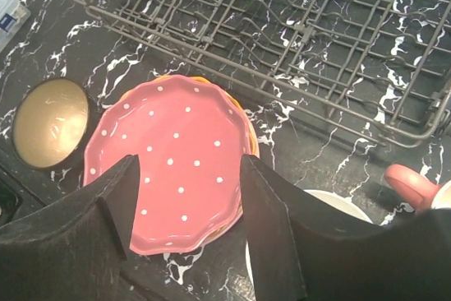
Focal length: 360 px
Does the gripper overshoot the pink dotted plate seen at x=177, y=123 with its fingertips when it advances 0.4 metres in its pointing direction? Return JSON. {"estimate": true}
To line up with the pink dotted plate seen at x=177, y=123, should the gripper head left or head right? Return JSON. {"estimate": "left"}
